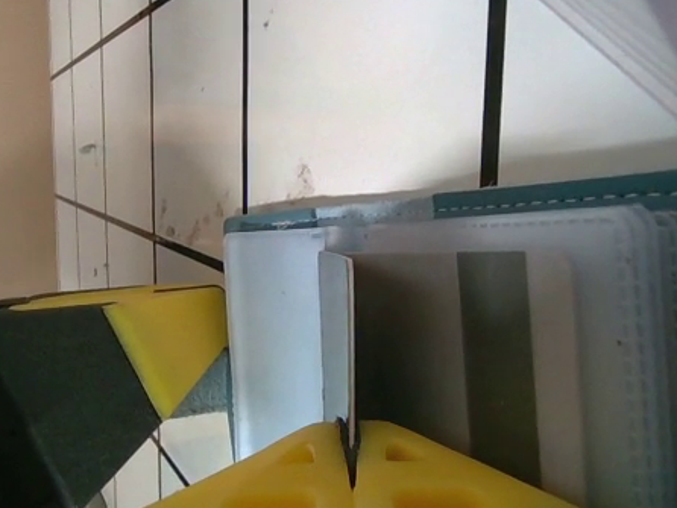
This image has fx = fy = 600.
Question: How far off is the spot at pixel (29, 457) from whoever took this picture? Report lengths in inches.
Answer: 6.3

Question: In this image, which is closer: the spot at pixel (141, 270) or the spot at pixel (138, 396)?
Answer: spot at pixel (138, 396)

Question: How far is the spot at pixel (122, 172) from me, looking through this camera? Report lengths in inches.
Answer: 12.5

